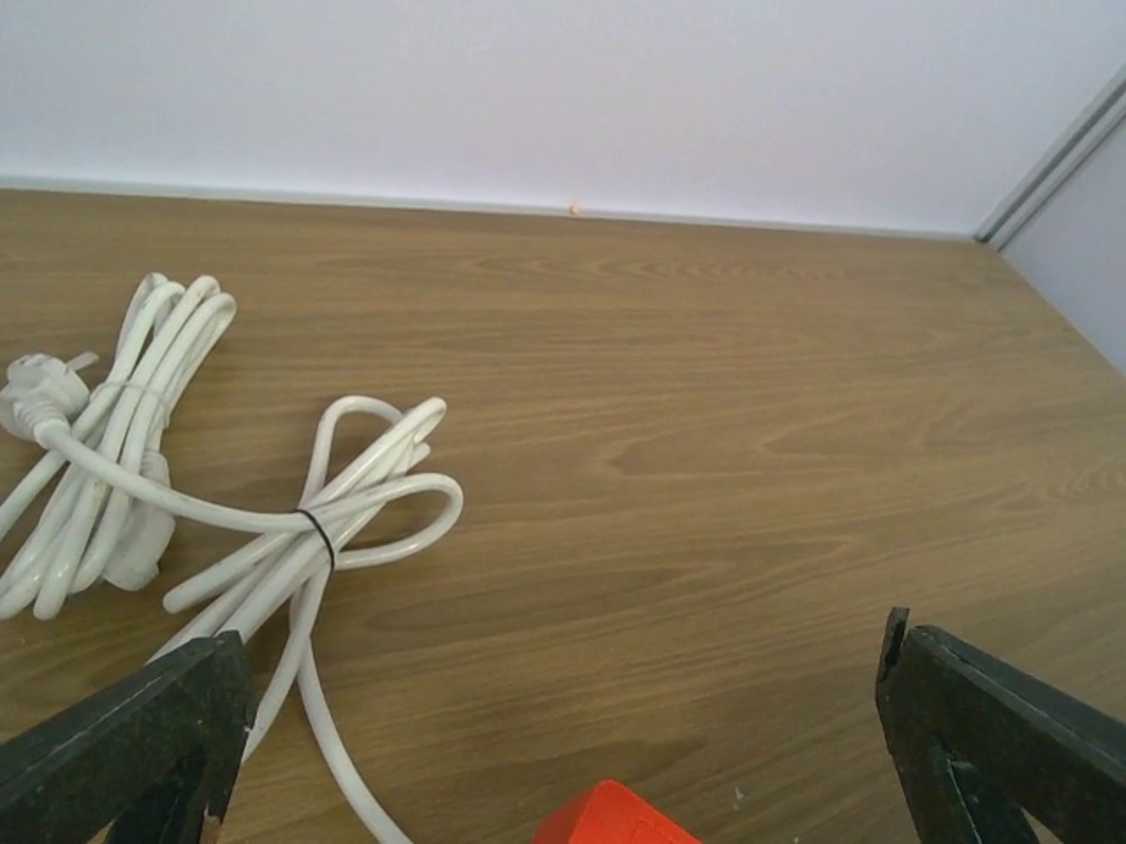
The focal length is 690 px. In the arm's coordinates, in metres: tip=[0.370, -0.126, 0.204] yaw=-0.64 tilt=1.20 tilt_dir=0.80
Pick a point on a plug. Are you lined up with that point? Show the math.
Plug: pixel (44, 387)
Going straight down, the gripper lands: below the image
Gap right in the image ≈ -0.167 m
Gap up in the image ≈ 0.161 m
Image right, in the arm's axes = (cos(yaw), sin(yaw)) = (cos(-0.64), sin(-0.64)) = (0.802, -0.597)
Image up, in the arm's axes = (-sin(yaw), cos(yaw)) = (0.597, 0.802)
Move = gap right × image right + gap up × image up = -0.167 × (0.802, -0.597) + 0.161 × (0.597, 0.802) = (-0.038, 0.229) m
New position = tip + move = (0.370, -0.126) + (-0.038, 0.229) = (0.332, 0.103) m
Distance to move = √((-0.038)² + 0.229²) = 0.232 m
Lined up (within 0.02 m)? 0.232 ≥ 0.02, so no
